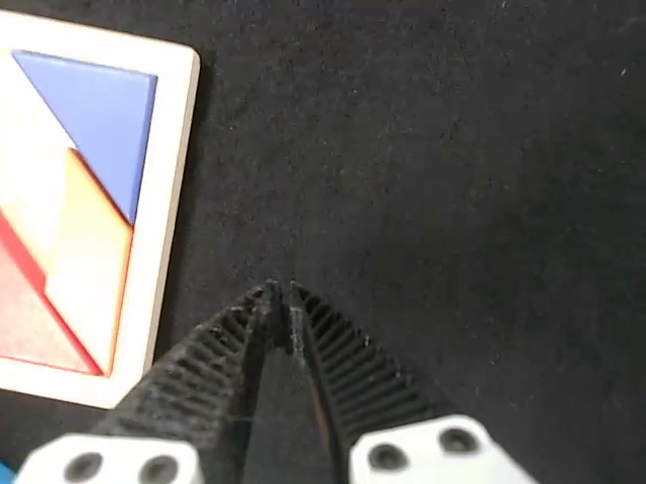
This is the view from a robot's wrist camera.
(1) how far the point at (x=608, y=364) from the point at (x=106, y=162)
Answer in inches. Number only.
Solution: 7
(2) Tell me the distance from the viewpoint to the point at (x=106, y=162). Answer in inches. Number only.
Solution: 6
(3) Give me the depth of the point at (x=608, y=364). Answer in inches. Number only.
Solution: 6
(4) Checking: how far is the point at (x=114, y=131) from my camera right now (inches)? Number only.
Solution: 6
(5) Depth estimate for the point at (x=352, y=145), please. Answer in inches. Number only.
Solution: 6
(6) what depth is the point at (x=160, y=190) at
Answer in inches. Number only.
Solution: 6
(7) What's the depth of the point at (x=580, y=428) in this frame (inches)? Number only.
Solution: 6
